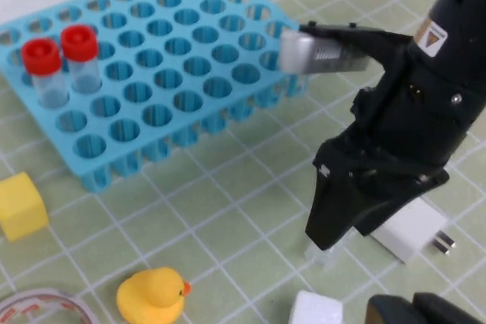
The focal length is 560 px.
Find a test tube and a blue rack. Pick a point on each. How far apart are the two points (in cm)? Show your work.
Test tube: at (79, 45), depth ≈ 45.0 cm
Blue rack: at (189, 37), depth ≈ 54.5 cm
Gap in the image plane ≈ 9.4 cm
Depth gap = 54.5 − 45.0 = 9.5 cm
Total distance = √(gap in the image plane² + depth gap²) = √(9.4² + 9.5²) = 13.4 cm
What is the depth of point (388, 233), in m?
0.465
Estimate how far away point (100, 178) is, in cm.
48.5
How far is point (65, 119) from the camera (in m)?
0.487
